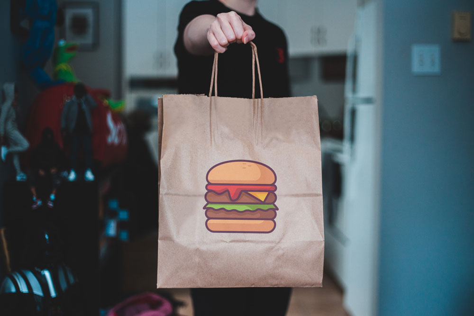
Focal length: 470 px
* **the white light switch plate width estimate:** 0.11 m
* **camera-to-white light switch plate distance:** 1.64 m
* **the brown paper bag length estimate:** 0.47 m
